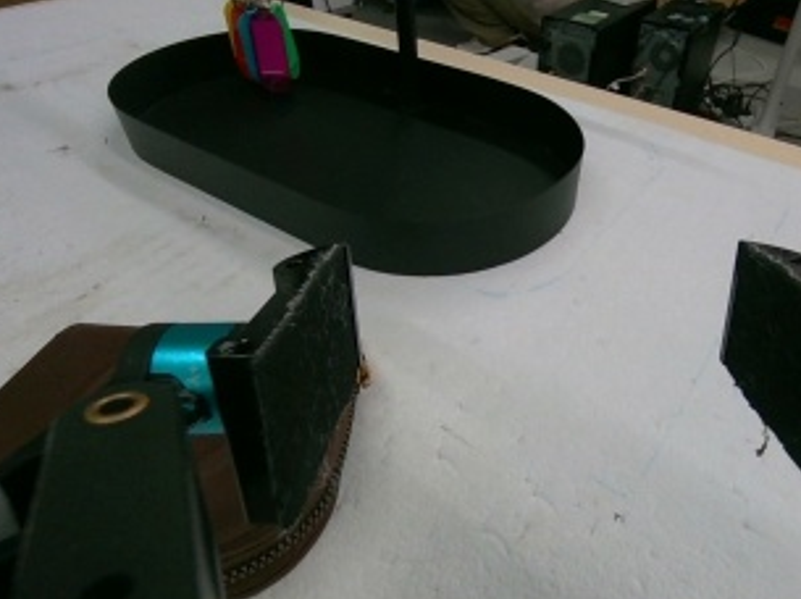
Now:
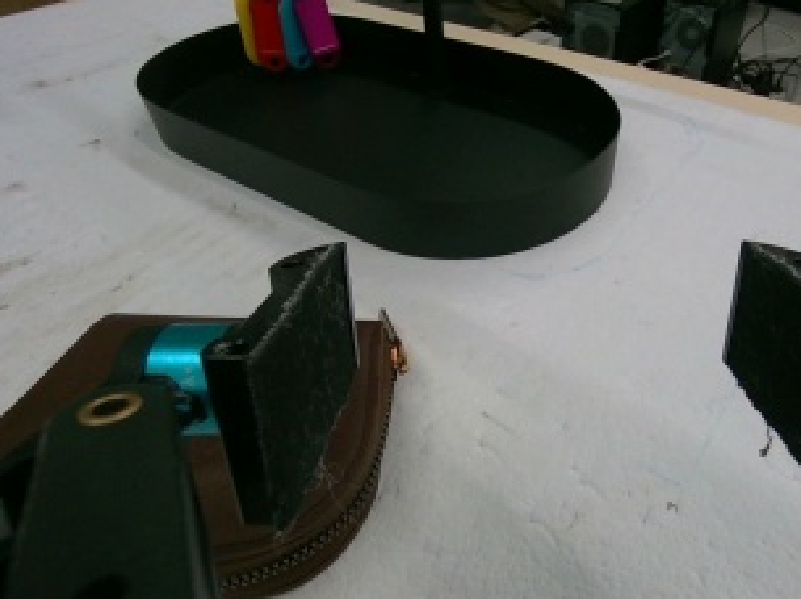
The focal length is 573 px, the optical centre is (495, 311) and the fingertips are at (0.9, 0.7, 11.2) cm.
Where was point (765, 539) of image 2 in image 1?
[703, 549]
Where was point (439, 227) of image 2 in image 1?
[407, 243]
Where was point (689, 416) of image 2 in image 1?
[638, 431]
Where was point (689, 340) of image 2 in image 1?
[643, 357]
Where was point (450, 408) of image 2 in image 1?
[410, 421]
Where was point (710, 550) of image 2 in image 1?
[652, 559]
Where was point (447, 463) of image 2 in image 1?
[406, 475]
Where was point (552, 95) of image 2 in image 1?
[519, 118]
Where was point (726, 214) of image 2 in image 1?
[682, 237]
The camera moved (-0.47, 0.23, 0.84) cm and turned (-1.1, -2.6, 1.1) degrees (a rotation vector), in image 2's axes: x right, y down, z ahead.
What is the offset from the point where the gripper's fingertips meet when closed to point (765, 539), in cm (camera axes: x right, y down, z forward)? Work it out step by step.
Same point in image 1: (703, 549)
Lens distortion: small
Without the rotation = (703, 549) rotated by (1.1, 2.6, -1.1) degrees = (736, 536)
Parallax in x = 736 - 765 = -29 px
Pixels from centre = 736 - 495 = 241 px
Depth = (focal length * move right - pixels from centre * move ahead) / parallax = (573 * (-0.47) - 241 * 0.84) / (-29) = (-269.31 - 202.44) / (-29) = -471.75 / (-29) = 16.3 cm
Right of the camera = (x - centre x) * depth / focal length = (765 - 495) * 16.3 / 573 = 7.7 cm
Down from the camera = (y - centre y) * depth / focal length = (539 - 311) * 16.3 / 573 = 6.5 cm
From the fingertips = (right, down, depth) - fingertips = (7.7, 6.5, 16.3) - (0.9, 0.7, 11.2) = (6.8, 5.8, 5.1) cm
Would the fingertips close on that exact spot? no
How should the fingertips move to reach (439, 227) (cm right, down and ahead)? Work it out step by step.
Same point in image 1: (407, 243)
Lens distortion: small
Without the rotation = (407, 243) rotated by (1.1, 2.6, -1.1) degrees = (432, 234)
Parallax in x = 432 - 439 = -7 px, too small to triangulate
Depth: about 23.6 cm
Right of the camera = (x - centre x) * depth / focal length = (439 - 495) * 23.6 / 573 = -2.3 cm
Down from the camera = (y - centre y) * depth / focal length = (227 - 311) * 23.6 / 573 = -3.5 cm
From the fingertips = (right, down, depth) - fingertips = (-2.3, -3.5, 23.6) - (0.9, 0.7, 11.2) = (-3.2, -4.2, 12.4) cm
Would the fingertips close on that exact spot? no
